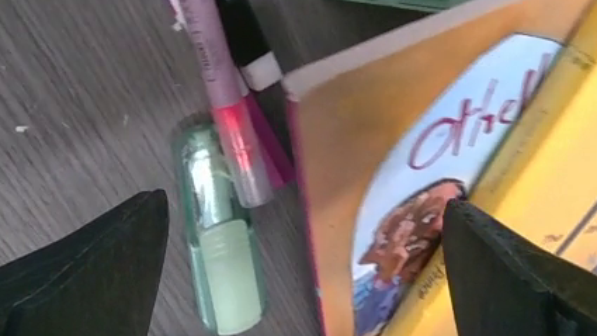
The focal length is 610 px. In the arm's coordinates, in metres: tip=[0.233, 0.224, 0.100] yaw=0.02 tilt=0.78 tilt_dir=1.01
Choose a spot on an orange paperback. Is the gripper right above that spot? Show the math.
Orange paperback: pixel (374, 141)
Going straight down, the gripper lands at: (197, 139)
Offset right in the picture ~ 0.027 m
Offset up in the picture ~ 0.011 m
Picture right, in the arm's axes = (cos(yaw), sin(yaw)) = (cos(0.02), sin(0.02)) = (1.000, 0.020)
Picture up, in the arm's axes = (-sin(yaw), cos(yaw)) = (-0.020, 1.000)
Move = offset right * picture right + offset up * picture up = 0.027 * (1.000, 0.020) + 0.011 * (-0.020, 1.000) = (0.027, 0.012) m
New position = tip + move = (0.233, 0.224) + (0.027, 0.012) = (0.260, 0.236) m
Length of the move = sqrt(0.027**2 + 0.012**2) = 0.030 m
Lined up (within 0.02 m)? 0.030 >= 0.02, so no
